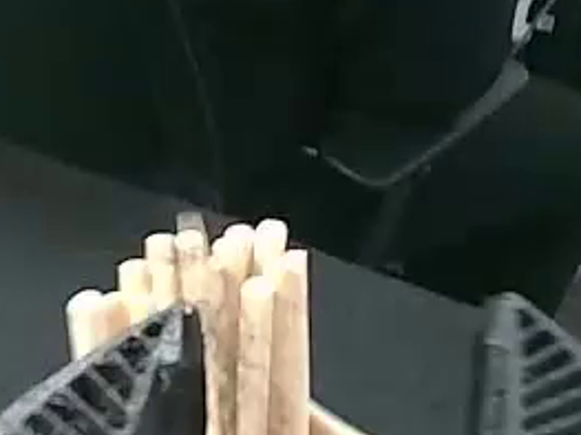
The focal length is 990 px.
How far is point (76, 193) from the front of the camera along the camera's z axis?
51.4 centimetres

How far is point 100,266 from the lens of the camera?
0.47 meters

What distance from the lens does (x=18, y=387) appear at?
41.1cm

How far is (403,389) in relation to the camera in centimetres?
42.3

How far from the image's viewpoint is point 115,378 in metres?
0.12

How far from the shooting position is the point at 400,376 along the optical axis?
1.406 ft

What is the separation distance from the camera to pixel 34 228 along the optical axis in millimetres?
489
